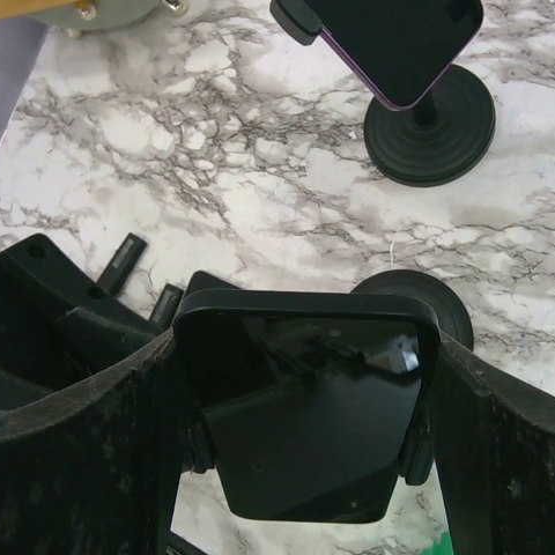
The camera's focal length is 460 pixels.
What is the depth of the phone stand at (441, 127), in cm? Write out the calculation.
True size ≈ 10.9 cm
Endpoints: (371, 157), (494, 105)
Size in the image = √((494 - 371)² + (157 - 105)²) = 134 px
Depth = focal length · true size / size in the image = 460 · 10.9 / 134 = 37.4 cm
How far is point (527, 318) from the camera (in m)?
0.35
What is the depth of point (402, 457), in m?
0.15
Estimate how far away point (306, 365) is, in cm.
13.0
